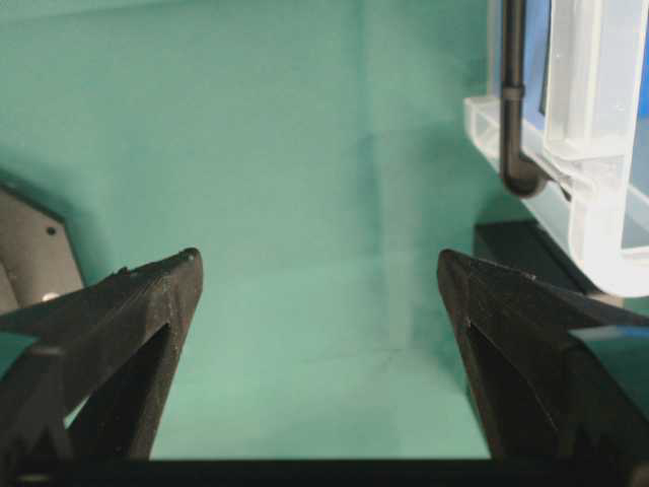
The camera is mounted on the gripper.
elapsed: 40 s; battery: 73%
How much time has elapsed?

40 seconds

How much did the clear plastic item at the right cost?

The photo doesn't show a price, so I can't tell what it cost.

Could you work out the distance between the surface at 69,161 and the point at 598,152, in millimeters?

281 millimetres.

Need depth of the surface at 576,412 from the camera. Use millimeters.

91 millimetres.

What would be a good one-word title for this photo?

Gripper

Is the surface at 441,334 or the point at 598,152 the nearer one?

The point at 598,152.

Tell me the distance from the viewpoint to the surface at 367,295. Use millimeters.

428 millimetres.

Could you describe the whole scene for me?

A wrist camera looks past two dark gripper fingers at a mostly empty green surface with faint creases. At the upper right is a translucent plastic object with a black rod along it and some blue showing. A dark grey, angular piece pokes in from the left edge.

